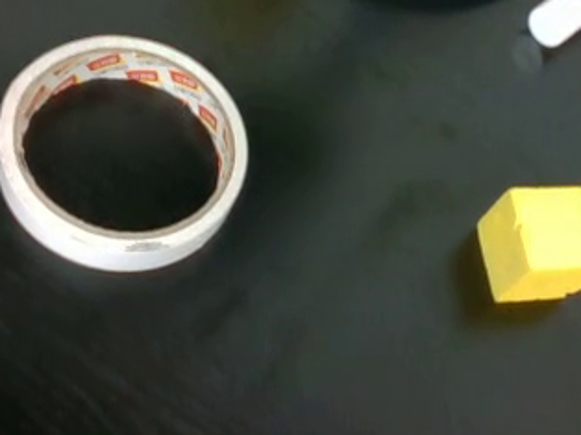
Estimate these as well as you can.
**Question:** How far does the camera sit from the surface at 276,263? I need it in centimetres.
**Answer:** 45.3 cm

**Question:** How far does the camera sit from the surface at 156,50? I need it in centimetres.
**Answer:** 45.4 cm

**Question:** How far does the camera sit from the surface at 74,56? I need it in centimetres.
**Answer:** 43.9 cm

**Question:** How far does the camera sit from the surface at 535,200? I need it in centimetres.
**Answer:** 45.7 cm

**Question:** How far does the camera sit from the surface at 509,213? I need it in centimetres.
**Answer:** 45.7 cm

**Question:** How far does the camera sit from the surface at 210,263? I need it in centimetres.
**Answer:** 44.3 cm

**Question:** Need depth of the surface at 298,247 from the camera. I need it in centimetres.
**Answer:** 46.0 cm

